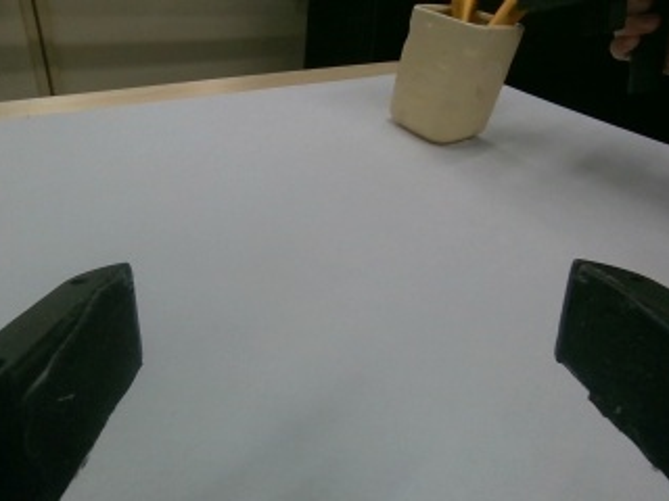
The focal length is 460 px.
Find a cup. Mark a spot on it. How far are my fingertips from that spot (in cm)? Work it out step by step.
Where the fingertips would meet: at (342, 280), depth ≈ 11.4 cm
Cup: at (458, 53), depth ≈ 38.6 cm
Ahead = object depth - fingertip depth = 38.6 - 11.4 = 27.2 cm
Right of the fingertips ≈ 12.3 cm
Down from the fingertips ≈ -17.7 cm
Straight-line distance = √(ahead² + right² + down²) = √(27.2² + 12.3² + (-17.7)²) = 34.7 cm
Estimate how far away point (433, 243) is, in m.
0.305
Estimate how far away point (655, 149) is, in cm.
51.7
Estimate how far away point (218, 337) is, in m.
0.217
